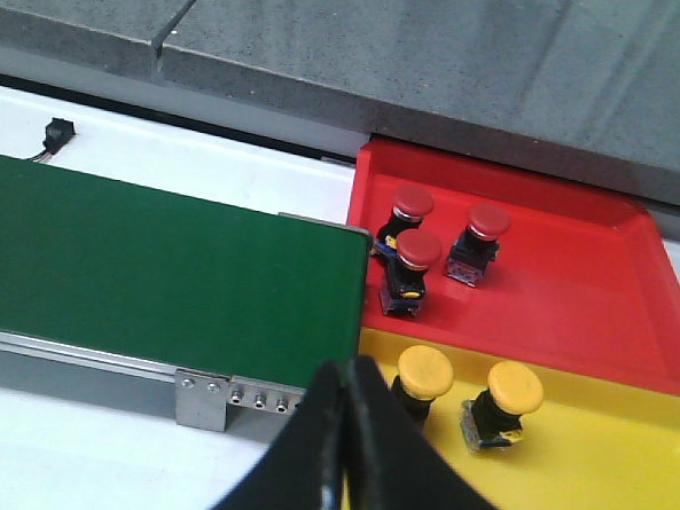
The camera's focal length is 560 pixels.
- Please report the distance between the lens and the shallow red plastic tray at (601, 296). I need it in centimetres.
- About 56 centimetres from the camera.
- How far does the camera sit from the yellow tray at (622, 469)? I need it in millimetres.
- Roughly 431 millimetres.
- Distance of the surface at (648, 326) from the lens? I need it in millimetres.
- It's about 538 millimetres away.
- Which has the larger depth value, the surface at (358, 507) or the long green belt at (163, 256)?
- The long green belt at (163, 256) lies farther out.
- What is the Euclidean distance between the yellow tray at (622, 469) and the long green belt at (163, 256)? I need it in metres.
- I get 0.38 metres.
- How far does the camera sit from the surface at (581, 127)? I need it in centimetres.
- Its depth is about 59 centimetres.
